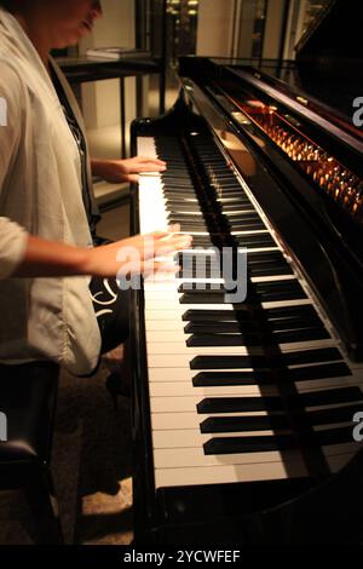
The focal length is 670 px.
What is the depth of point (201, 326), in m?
0.435
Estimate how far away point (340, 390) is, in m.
0.371
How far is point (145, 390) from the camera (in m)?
0.391
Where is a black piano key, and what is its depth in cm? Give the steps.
Location: (253, 338)
Opposite edges: (186, 340), (328, 334)
Size in pixels = sqrt((328 - 186)^2 + (340 - 334)^2) = 142 px
True size: about 9.0 cm
Depth = focal length * true size / size in pixels = 670 * 9.0 / 142 = 42.5 cm
